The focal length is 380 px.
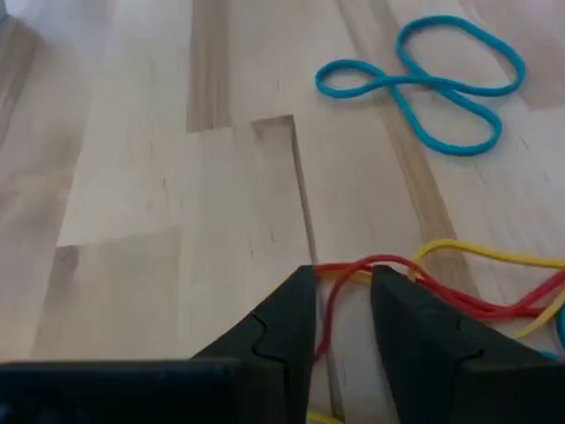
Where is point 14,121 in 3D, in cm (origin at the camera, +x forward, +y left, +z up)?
(17.5, 11.7, 4.0)

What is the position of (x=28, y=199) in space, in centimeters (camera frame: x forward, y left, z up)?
(14.9, 9.5, 0.5)

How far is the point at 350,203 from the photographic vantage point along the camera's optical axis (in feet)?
0.41

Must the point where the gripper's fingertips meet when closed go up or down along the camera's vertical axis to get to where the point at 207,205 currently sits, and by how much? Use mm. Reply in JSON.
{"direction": "up", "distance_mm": 22}

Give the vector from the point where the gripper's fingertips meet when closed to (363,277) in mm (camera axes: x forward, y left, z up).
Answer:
(3, -6, 1)

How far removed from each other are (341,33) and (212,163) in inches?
3.49

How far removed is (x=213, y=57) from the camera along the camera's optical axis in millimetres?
179

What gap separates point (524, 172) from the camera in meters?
0.12

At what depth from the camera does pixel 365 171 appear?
0.431ft

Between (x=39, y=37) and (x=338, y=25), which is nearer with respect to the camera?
(x=338, y=25)

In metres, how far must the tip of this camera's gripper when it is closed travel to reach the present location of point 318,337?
0.02

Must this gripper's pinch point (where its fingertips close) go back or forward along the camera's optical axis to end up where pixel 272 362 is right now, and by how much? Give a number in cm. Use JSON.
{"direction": "back", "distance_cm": 5.2}

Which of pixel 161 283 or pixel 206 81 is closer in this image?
pixel 161 283

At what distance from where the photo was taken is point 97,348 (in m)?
0.11

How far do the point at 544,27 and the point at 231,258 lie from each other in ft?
0.54

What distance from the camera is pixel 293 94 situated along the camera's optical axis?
157 mm

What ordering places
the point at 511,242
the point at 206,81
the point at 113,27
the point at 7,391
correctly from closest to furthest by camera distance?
the point at 7,391 < the point at 511,242 < the point at 206,81 < the point at 113,27

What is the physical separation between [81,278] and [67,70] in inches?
4.59

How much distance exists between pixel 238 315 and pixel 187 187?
5.2cm

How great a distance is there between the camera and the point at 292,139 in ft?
0.47

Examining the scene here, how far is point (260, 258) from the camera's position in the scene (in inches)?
4.73

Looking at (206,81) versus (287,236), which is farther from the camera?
(206,81)

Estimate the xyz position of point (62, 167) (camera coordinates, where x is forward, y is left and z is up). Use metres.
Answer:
(0.155, 0.086, 0.017)

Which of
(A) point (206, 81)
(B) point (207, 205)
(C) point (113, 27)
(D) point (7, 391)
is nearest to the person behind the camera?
(D) point (7, 391)

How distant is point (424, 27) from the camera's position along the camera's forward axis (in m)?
0.17

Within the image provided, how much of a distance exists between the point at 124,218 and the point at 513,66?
0.16 m

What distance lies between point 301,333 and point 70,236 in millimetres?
103
